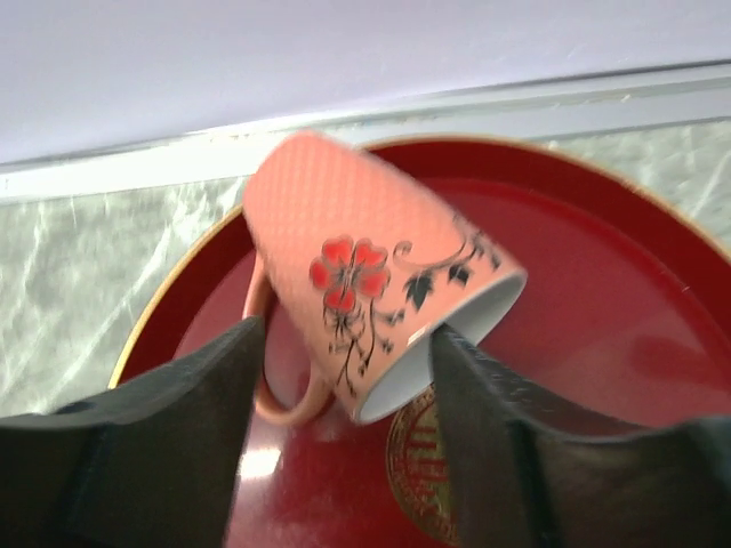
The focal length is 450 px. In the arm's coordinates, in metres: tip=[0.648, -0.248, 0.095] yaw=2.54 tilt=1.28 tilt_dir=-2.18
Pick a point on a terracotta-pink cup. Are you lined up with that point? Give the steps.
Terracotta-pink cup: pixel (369, 262)
Where the gripper would land if lowered straight down: (346, 330)
Gap right in the picture ≈ 0.006 m
Gap up in the picture ≈ 0.014 m
Picture right, in the arm's axes = (cos(yaw), sin(yaw)) = (cos(2.54), sin(2.54)) = (-0.824, 0.566)
Picture up, in the arm's axes = (-sin(yaw), cos(yaw)) = (-0.566, -0.824)
Move = gap right * picture right + gap up * picture up = 0.006 * (-0.824, 0.566) + 0.014 * (-0.566, -0.824) = (-0.013, -0.008) m
New position = tip + move = (0.648, -0.248) + (-0.013, -0.008) = (0.635, -0.256) m
Length of the move = sqrt((-0.013)^2 + (-0.008)^2) = 0.015 m
Lined up (within 0.02 m)? 0.015 < 0.02, so yes
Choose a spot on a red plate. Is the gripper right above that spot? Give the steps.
Red plate: pixel (618, 324)
Where the gripper would land if lowered straight down: (346, 330)
Gap right in the picture ≈ 0.130 m
Gap up in the picture ≈ 0.023 m
Picture right, in the arm's axes = (cos(yaw), sin(yaw)) = (cos(2.54), sin(2.54)) = (-0.824, 0.566)
Picture up, in the arm's axes = (-sin(yaw), cos(yaw)) = (-0.566, -0.824)
Move = gap right * picture right + gap up * picture up = 0.130 * (-0.824, 0.566) + 0.023 * (-0.566, -0.824) = (-0.120, 0.055) m
New position = tip + move = (0.648, -0.248) + (-0.120, 0.055) = (0.528, -0.193) m
Length of the move = sqrt((-0.120)^2 + 0.055^2) = 0.132 m
Lined up (within 0.02 m)? 0.132 >= 0.02, so no
